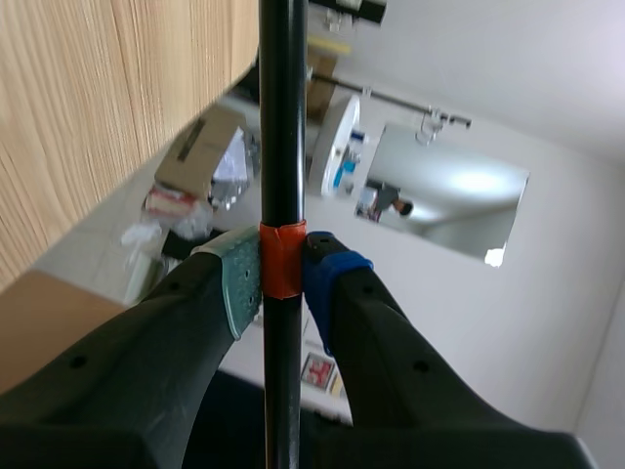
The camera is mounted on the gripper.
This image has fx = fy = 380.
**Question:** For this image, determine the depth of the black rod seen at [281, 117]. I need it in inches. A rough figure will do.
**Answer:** 4

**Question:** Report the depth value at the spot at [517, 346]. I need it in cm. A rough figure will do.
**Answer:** 219

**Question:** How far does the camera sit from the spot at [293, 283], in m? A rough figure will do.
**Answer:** 0.12

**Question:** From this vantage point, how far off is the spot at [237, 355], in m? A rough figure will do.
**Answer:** 2.30

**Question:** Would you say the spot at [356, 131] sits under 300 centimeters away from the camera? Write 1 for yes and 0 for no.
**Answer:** 1

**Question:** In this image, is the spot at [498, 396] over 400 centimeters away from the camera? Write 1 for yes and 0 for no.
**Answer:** 0

